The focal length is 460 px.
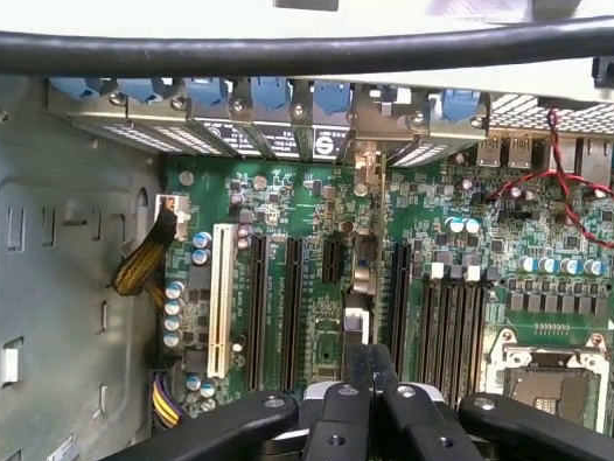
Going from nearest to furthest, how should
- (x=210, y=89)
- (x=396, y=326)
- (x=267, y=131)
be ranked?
(x=210, y=89) → (x=267, y=131) → (x=396, y=326)

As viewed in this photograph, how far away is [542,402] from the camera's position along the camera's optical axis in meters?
0.27

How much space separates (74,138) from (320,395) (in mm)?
133

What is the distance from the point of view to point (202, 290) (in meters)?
0.27

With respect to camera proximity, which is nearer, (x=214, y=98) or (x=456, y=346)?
(x=214, y=98)

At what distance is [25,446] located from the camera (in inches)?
6.27

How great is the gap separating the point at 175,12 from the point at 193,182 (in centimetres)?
16.4

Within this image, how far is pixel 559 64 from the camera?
11.4 cm

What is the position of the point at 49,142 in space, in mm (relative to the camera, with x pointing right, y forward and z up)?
(-88, 160, 30)

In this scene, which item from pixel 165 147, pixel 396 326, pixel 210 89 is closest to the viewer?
pixel 210 89

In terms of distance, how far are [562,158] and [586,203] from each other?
0.05m

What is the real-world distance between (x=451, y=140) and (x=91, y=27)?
116 millimetres

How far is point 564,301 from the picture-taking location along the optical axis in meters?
0.26

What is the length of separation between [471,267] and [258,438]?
183mm

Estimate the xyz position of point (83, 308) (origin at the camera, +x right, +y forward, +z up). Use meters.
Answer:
(-0.093, 0.195, -0.033)

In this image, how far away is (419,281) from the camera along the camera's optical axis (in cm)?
26.8

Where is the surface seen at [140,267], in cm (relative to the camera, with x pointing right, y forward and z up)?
(-7.2, 20.2, -1.6)

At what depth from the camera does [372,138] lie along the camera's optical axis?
0.502 ft

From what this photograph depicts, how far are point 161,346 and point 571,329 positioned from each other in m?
0.24

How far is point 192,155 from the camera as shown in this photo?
0.882ft

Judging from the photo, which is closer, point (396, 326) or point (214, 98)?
point (214, 98)

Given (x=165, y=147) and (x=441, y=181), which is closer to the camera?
(x=165, y=147)

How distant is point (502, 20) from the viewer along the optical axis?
0.28m
